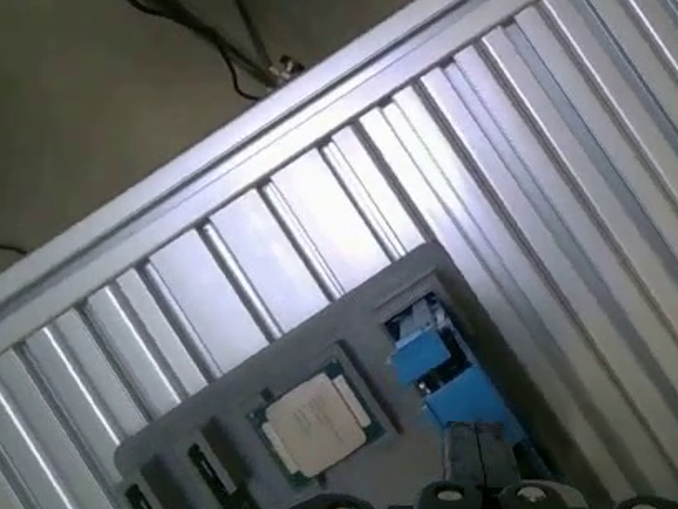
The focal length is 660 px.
Prompt: In the camera's view, should the gripper head right or left to get from the disk to the chip at x=315, y=423?
a: right b: left
Response: b

Prompt: If the chip at x=315, y=423 tows the disk behind it, which way is the pair heading in the image, right or left?
a: left b: right
Response: a

